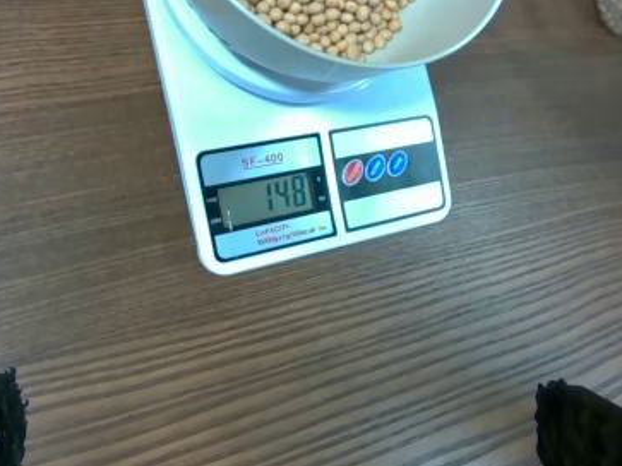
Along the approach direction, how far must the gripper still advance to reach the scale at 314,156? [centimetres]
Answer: 20.6
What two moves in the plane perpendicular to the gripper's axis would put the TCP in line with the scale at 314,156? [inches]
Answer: 0.4 right, 1.2 down
